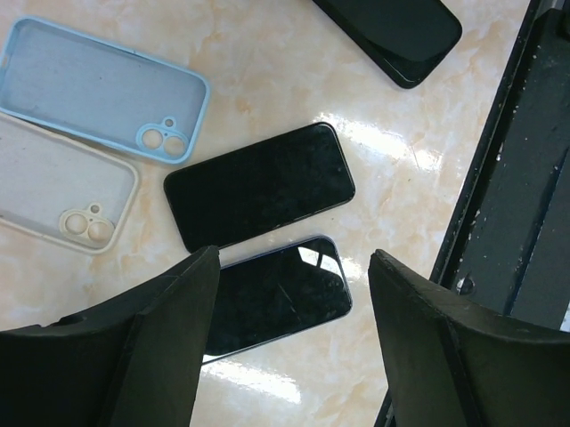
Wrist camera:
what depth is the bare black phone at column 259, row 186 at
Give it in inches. Approximately 11.1 in
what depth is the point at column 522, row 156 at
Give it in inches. Approximately 12.5 in
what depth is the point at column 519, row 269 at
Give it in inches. Approximately 12.5 in
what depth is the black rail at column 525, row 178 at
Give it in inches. Approximately 12.5 in
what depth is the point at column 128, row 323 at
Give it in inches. Approximately 2.9 in
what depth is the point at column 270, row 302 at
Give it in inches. Approximately 11.2 in
